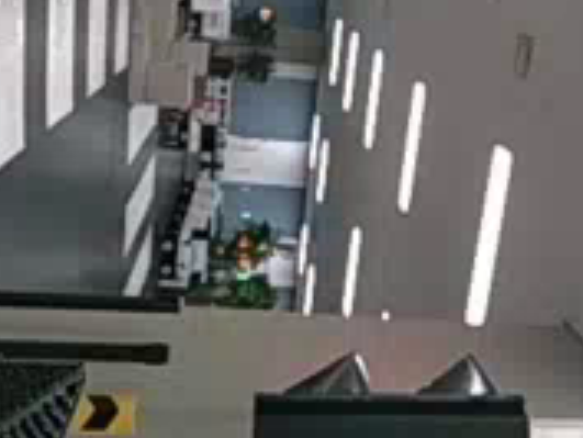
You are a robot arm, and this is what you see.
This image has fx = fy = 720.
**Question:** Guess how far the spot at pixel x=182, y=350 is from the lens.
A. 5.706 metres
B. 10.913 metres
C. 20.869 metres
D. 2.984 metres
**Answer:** D. 2.984 metres

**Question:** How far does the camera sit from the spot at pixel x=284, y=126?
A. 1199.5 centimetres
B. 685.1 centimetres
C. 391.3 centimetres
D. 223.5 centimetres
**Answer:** A. 1199.5 centimetres

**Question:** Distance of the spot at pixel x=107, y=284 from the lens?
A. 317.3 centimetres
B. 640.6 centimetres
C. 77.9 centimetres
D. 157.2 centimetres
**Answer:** B. 640.6 centimetres

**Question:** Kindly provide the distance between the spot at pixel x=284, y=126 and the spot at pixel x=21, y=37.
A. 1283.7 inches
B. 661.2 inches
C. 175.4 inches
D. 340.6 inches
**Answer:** D. 340.6 inches

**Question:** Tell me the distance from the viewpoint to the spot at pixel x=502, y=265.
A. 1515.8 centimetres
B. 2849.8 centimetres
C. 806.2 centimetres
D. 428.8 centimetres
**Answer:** D. 428.8 centimetres

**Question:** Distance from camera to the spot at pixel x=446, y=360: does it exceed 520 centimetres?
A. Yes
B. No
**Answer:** B. No

